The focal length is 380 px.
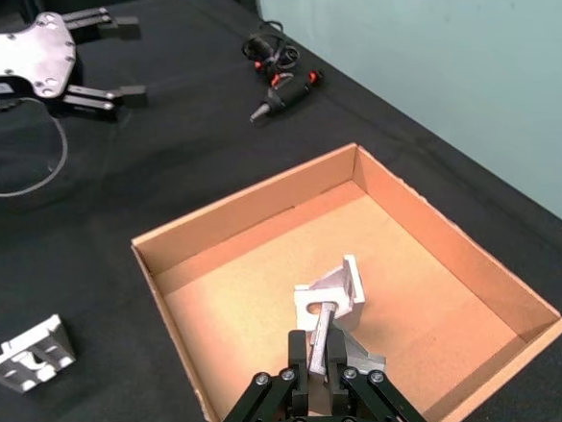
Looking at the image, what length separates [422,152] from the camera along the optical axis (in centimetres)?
38.4

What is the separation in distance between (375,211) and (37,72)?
0.955 ft

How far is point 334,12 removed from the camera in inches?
34.62

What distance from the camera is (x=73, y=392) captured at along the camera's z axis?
0.237m

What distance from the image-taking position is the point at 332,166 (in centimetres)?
33.3

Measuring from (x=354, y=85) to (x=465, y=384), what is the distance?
362 millimetres

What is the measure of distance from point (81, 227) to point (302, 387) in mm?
269

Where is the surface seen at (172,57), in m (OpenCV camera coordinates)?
(-0.153, -0.217, 0.531)

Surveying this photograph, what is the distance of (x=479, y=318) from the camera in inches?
10.47

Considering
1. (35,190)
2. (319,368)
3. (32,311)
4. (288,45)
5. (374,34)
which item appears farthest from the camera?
(374,34)

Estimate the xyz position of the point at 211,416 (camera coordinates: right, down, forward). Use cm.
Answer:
(-3.7, 11.0, 20.4)

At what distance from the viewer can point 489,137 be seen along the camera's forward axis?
0.658 m

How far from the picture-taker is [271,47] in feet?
1.511

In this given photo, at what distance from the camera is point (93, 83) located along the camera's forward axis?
0.487 metres

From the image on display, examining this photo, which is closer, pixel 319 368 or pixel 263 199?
pixel 319 368

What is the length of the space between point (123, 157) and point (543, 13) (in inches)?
22.64

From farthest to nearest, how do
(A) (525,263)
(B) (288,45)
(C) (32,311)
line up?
(B) (288,45) > (A) (525,263) > (C) (32,311)

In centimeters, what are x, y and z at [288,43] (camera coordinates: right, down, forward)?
(0.9, -20.3, 45.4)

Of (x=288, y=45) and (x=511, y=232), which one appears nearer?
(x=511, y=232)

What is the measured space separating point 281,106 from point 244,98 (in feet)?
0.194

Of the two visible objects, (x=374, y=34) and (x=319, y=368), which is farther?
(x=374, y=34)

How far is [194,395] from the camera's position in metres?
0.235

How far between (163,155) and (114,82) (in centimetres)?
17.5
